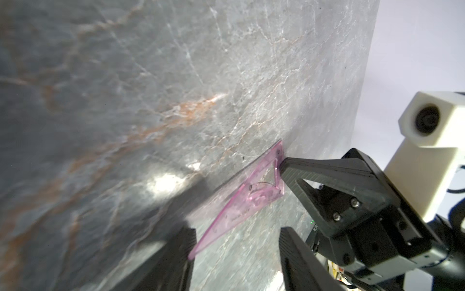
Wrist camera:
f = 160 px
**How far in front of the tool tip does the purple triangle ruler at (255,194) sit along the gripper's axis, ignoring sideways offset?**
4.6 centimetres

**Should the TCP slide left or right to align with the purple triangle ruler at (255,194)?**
right

